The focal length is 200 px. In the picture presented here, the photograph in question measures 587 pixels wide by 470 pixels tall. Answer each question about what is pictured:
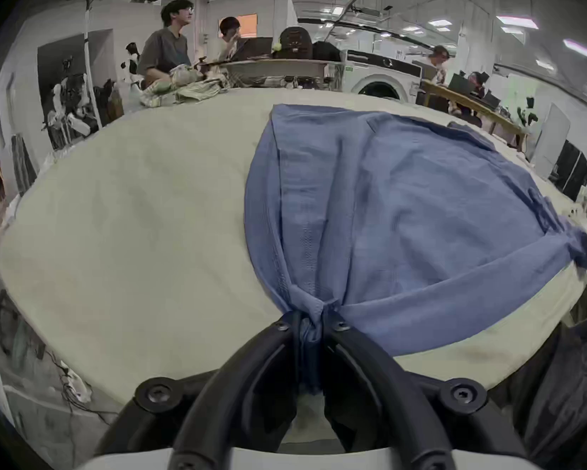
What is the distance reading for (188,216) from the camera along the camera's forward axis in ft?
0.50

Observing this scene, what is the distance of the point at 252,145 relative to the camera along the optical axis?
244mm

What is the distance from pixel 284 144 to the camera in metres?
0.24

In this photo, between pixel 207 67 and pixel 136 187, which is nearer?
pixel 136 187

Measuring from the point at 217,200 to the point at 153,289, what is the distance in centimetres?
9.1

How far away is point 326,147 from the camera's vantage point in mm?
236

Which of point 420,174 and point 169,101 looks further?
point 169,101

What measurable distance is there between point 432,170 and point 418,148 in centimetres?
7.0

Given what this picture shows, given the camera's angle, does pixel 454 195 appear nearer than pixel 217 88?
Yes

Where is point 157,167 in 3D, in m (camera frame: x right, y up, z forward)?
(-0.170, 0.080, 0.206)

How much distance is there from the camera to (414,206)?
6.39 inches

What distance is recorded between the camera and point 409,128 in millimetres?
318

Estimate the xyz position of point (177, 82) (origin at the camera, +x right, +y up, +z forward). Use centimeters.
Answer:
(-48.1, 59.8, 57.1)

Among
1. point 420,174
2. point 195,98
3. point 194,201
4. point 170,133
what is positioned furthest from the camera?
point 195,98

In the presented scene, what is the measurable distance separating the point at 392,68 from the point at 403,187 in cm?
145.8

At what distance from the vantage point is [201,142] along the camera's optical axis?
25.4 cm

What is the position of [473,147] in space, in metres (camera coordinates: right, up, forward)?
(0.432, 0.209, 0.322)

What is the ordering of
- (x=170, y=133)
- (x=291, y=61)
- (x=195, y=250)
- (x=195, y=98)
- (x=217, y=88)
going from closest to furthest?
(x=195, y=250), (x=170, y=133), (x=195, y=98), (x=217, y=88), (x=291, y=61)

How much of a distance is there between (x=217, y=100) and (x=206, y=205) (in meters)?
0.56

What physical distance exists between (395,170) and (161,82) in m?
0.94

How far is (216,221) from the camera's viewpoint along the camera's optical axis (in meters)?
0.15

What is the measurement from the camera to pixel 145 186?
180 mm

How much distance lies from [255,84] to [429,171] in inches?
81.41
